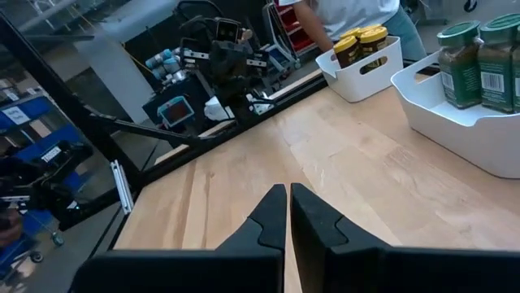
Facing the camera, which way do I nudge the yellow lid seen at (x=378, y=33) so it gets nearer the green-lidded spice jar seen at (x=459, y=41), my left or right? Left
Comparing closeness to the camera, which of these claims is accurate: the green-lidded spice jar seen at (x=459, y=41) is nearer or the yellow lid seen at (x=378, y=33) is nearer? The green-lidded spice jar is nearer
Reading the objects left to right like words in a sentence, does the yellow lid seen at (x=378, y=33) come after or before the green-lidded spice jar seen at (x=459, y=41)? Before
